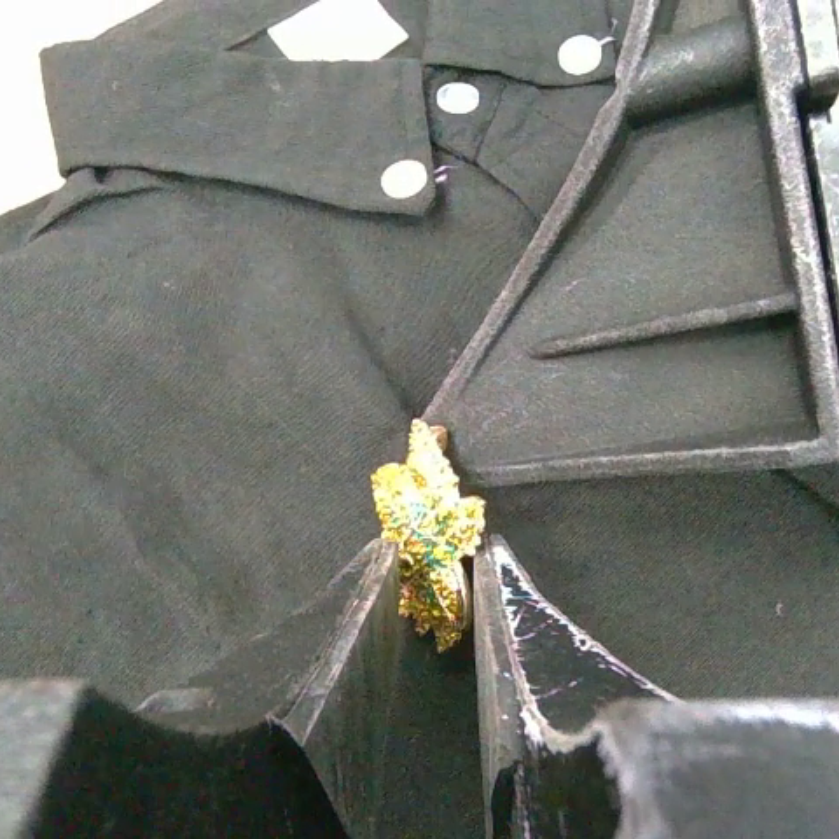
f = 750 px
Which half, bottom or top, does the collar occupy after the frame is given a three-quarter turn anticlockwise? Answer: Top.
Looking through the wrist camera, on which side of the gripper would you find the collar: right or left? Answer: Left.
